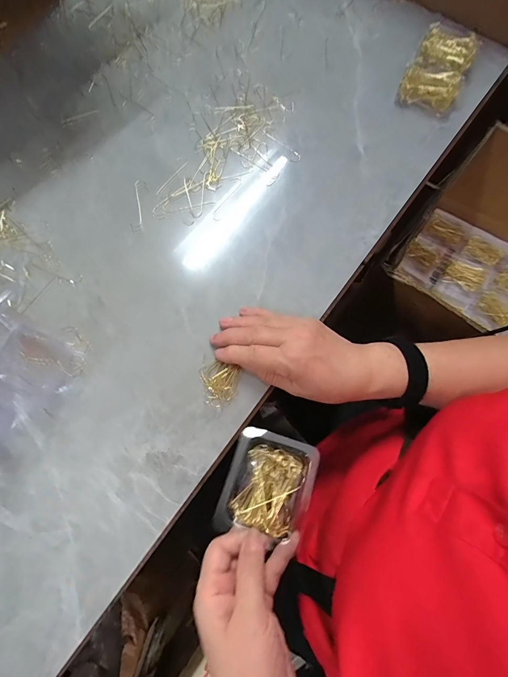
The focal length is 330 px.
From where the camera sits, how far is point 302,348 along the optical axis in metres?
0.291

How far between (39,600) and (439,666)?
30.1 cm

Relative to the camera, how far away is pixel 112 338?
340 mm

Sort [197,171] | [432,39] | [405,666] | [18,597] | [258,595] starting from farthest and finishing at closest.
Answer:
1. [432,39]
2. [197,171]
3. [18,597]
4. [258,595]
5. [405,666]

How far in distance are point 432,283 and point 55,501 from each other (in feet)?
2.230

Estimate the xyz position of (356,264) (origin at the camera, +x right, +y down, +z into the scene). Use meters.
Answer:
(0.113, -0.081, 0.366)

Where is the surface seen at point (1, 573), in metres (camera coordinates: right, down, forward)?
(-0.215, 0.200, 0.284)

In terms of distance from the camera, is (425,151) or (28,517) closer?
(28,517)

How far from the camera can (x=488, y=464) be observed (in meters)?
0.219

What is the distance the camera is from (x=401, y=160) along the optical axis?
40.0cm

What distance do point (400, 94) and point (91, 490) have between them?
57.2cm

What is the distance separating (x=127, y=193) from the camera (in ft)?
1.267

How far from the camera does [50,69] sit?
17.44 inches

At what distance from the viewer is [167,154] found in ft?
1.343

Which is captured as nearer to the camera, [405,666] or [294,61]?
[405,666]

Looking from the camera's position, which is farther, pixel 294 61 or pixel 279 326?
pixel 294 61

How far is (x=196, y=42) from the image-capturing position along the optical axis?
0.460m

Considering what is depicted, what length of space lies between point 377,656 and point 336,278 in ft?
0.979

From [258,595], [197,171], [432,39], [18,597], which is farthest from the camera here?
[432,39]

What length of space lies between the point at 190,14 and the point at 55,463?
612 millimetres

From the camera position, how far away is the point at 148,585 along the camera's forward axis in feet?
1.999

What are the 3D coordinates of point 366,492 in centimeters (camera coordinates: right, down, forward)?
(11.1, 15.2, 32.9)

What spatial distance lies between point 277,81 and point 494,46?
29.5cm
